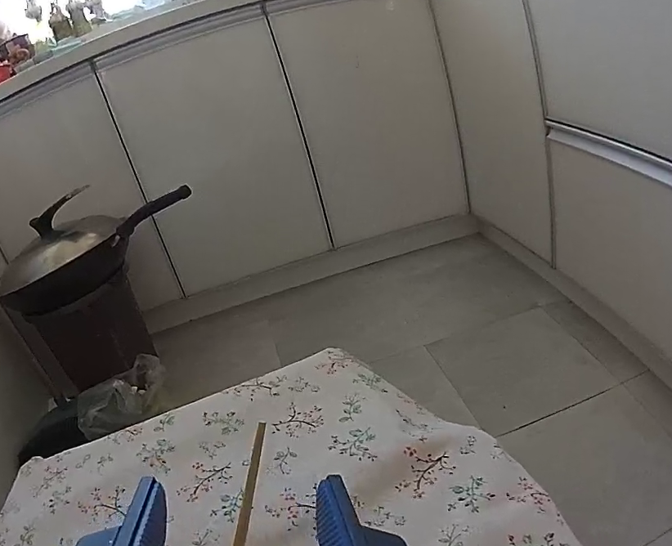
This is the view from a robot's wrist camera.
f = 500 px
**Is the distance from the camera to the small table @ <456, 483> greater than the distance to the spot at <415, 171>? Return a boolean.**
false

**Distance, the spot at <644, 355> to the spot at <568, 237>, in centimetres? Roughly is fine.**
roughly 28 cm

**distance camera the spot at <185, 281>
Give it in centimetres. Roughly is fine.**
roughly 126 cm

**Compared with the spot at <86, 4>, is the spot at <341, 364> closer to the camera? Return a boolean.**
true

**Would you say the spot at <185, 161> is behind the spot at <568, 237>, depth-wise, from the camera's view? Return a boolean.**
true

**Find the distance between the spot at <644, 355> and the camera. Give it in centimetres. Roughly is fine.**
roughly 83 cm

